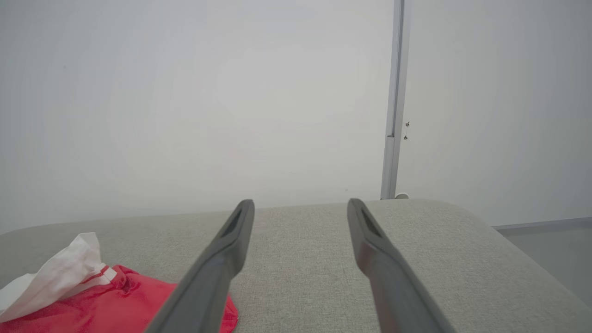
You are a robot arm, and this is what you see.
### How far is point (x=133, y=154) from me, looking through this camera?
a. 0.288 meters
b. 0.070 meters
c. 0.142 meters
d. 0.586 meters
d

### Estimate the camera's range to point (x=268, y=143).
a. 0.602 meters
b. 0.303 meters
a

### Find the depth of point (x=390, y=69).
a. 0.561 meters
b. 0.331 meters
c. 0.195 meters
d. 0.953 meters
a

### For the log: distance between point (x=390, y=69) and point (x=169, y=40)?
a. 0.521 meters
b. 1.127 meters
a

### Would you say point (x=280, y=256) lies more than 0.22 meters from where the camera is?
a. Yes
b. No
a

